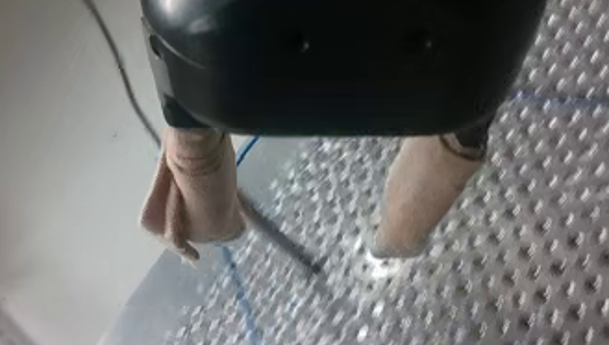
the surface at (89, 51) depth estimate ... 165.9 centimeters
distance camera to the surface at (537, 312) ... 34.1 centimeters
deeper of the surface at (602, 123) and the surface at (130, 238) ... the surface at (130, 238)
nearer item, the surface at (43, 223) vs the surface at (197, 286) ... the surface at (197, 286)
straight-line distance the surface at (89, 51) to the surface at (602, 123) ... 156.0 centimeters
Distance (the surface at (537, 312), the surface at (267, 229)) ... 16.9 centimeters
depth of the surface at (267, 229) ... 33.8 centimeters
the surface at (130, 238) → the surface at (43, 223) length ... 28.1 centimeters
